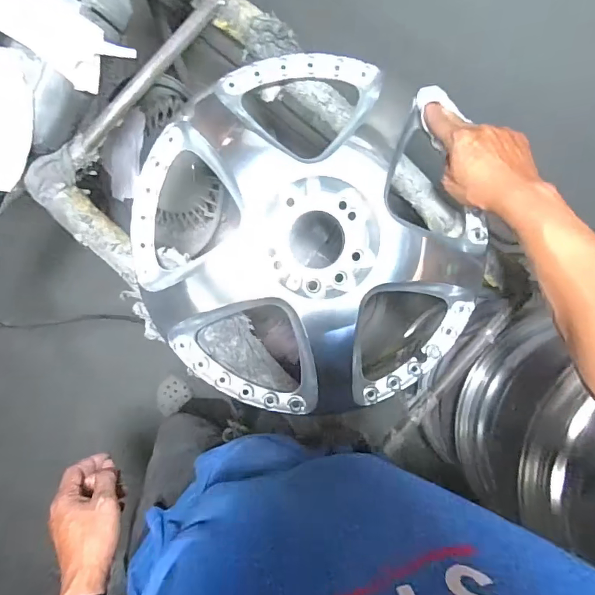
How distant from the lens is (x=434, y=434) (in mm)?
1031

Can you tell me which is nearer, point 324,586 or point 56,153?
point 324,586

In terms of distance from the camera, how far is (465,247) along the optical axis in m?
0.55

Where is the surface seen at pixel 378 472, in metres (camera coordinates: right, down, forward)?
(0.070, 0.152, 0.372)

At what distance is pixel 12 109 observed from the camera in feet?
1.53

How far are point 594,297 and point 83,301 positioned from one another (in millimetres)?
1278

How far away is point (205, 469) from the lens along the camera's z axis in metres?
0.51

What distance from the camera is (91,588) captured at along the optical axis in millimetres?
425

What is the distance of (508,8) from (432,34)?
0.12 metres

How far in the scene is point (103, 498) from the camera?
0.48m

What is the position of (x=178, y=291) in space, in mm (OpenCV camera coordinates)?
(-143, -7, 517)

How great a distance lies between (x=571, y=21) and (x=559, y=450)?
605 mm

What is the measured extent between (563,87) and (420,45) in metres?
0.25

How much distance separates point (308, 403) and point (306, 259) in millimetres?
180

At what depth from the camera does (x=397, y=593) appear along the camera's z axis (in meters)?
0.23

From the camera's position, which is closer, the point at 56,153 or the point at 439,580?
the point at 439,580

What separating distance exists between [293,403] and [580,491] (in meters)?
0.43

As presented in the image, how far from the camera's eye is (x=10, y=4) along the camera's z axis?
43.6 centimetres

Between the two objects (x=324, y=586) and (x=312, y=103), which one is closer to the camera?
(x=324, y=586)

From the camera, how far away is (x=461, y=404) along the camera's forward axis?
0.89m

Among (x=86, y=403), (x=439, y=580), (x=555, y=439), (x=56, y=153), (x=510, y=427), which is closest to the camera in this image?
(x=439, y=580)

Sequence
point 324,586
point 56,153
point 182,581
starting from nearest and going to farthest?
point 324,586
point 182,581
point 56,153

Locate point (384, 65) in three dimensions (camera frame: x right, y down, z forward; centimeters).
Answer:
(16.0, -42.5, 78.7)
